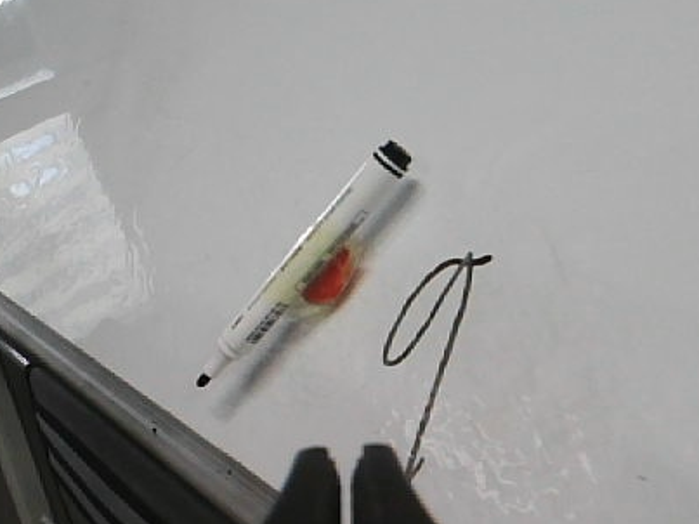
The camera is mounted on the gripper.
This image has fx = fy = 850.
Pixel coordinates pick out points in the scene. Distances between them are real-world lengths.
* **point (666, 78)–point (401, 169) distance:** 10.5 cm
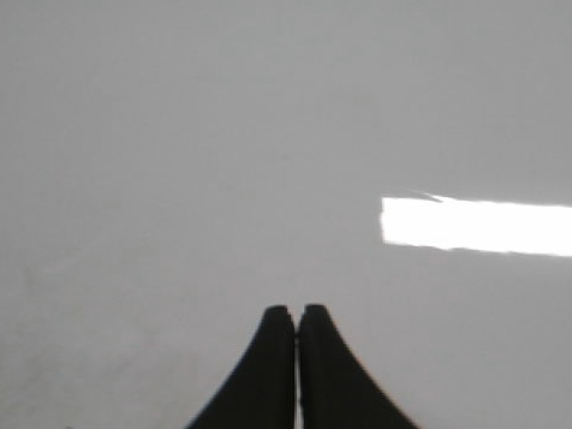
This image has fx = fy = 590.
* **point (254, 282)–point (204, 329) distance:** 2.9 cm
